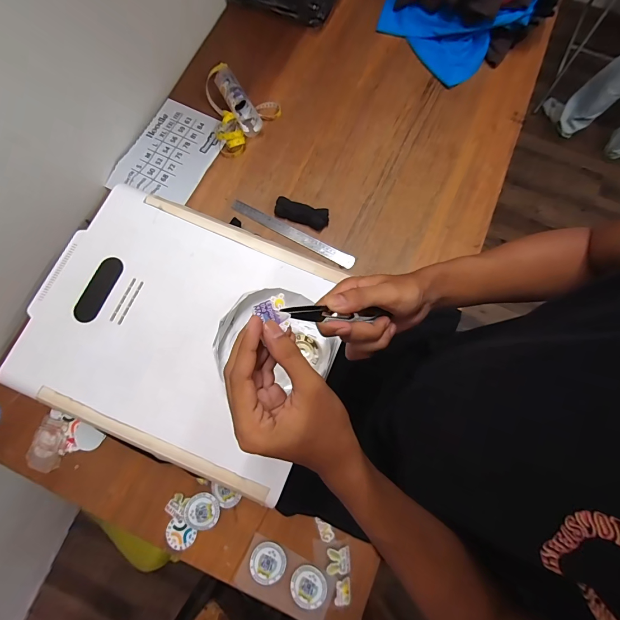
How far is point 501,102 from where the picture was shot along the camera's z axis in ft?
2.871

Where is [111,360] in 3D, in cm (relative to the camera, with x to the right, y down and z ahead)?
(-32.9, 8.3, 53.9)

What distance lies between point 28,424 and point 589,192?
2552 mm

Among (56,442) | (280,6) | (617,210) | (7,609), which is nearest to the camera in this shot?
(56,442)

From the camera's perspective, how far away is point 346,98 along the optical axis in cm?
89.0

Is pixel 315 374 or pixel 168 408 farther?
pixel 168 408

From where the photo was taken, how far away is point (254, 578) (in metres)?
0.607

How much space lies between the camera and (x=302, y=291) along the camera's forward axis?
1.887 feet

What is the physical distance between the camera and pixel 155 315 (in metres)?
0.559

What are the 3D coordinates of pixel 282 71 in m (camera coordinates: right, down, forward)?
(-0.074, -0.654, 0.889)

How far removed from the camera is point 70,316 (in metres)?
0.555

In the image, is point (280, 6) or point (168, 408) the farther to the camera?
point (280, 6)

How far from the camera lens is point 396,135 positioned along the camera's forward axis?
844 millimetres

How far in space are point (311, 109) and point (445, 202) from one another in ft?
1.442

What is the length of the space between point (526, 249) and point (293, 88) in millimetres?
795

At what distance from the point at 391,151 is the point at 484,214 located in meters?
0.280

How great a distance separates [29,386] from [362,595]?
2.282 feet

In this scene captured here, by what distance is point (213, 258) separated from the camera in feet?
1.899

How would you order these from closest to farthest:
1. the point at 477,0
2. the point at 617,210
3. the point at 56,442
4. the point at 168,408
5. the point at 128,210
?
the point at 168,408, the point at 128,210, the point at 56,442, the point at 477,0, the point at 617,210

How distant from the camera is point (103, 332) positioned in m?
0.550

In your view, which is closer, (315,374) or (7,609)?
(315,374)

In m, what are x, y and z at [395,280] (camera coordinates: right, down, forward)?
(0.084, -0.029, 0.317)

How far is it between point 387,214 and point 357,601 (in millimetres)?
803
